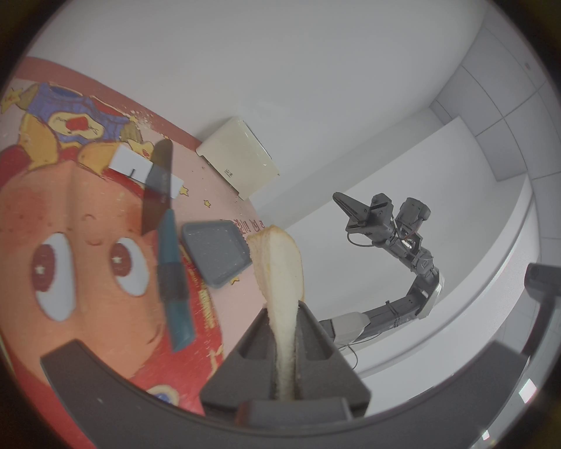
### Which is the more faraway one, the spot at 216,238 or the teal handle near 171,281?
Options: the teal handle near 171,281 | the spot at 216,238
the spot at 216,238

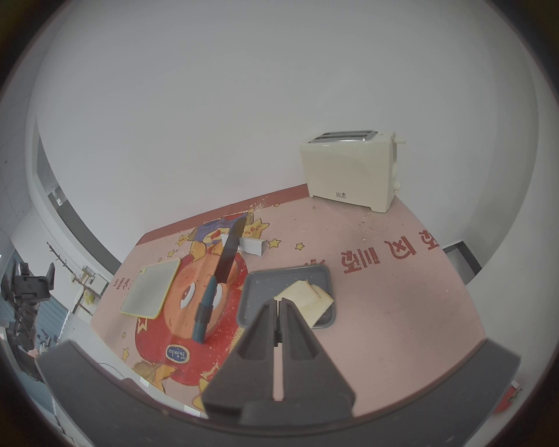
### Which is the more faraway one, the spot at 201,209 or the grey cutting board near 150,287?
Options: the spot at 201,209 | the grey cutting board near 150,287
the spot at 201,209

